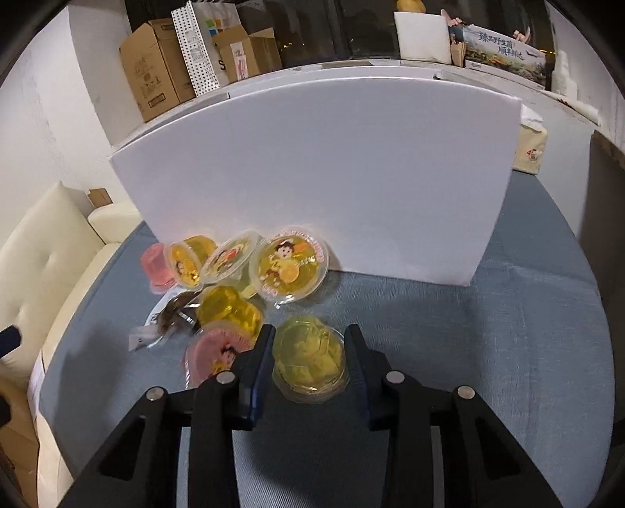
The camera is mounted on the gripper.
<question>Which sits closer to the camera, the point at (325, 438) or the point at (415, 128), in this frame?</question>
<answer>It's the point at (415, 128).</answer>
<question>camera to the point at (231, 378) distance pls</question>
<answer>Somewhere near 7.7 centimetres.</answer>
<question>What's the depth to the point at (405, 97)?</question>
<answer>Roughly 6.8 centimetres.</answer>
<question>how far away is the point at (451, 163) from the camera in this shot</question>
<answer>It's about 8.1 centimetres away.</answer>
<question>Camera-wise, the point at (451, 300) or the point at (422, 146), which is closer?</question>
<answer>Looks like the point at (422, 146).</answer>
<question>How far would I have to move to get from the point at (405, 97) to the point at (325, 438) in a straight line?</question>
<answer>That's roughly 15.4 centimetres.</answer>
